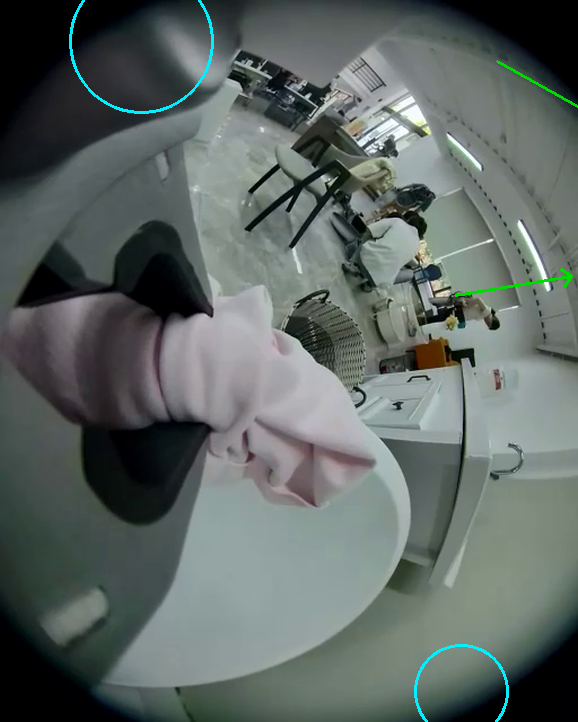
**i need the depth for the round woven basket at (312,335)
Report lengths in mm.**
I'd estimate 816 millimeters.

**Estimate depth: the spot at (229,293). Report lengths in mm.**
That's 822 millimeters.

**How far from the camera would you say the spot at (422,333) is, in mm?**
The camera is 1431 millimeters from the spot at (422,333).

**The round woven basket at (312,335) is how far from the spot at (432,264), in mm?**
Best guess: 5164 millimeters.

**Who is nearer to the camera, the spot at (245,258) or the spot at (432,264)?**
The spot at (245,258) is nearer the lens.

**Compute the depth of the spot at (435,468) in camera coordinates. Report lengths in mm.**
Its depth is about 259 millimeters.

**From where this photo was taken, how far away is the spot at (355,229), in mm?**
The depth is 1732 millimeters.

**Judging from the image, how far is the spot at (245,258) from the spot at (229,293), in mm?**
Roughly 277 millimeters.

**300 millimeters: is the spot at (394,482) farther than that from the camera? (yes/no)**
no

